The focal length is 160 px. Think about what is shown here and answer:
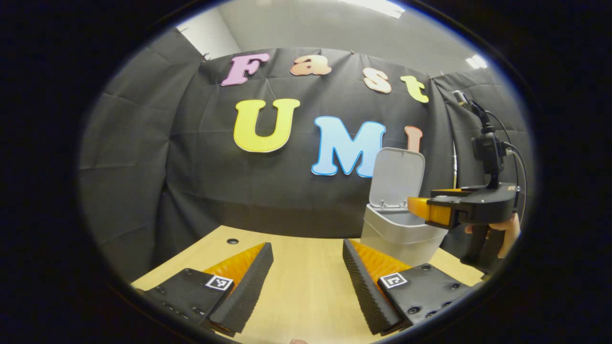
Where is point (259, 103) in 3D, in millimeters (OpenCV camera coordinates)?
(-257, -465, 747)

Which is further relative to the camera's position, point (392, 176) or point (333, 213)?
point (333, 213)

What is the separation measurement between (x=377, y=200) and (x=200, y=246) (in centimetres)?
76.5

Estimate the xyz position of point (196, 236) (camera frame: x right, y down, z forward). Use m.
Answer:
(-0.733, 0.463, 0.769)

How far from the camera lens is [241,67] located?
748 millimetres

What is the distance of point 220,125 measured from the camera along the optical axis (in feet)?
2.445

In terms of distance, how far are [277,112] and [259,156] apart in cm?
29.2

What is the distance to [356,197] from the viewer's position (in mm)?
778

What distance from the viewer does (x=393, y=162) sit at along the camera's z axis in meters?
0.458

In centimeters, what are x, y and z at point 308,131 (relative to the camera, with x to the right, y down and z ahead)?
(1.9, -27.0, 77.0)

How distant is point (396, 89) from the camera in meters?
0.792

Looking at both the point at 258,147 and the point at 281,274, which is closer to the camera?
the point at 281,274

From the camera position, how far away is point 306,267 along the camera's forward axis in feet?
1.607

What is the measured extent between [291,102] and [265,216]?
0.729m

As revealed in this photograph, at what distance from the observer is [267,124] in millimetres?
762

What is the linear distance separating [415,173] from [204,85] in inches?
53.86

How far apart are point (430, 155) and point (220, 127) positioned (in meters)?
1.398

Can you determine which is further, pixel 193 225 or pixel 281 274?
pixel 193 225

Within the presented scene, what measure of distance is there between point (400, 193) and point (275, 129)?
2.209 ft

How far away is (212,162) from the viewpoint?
2.463 feet

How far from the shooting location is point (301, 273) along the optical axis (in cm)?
45.3
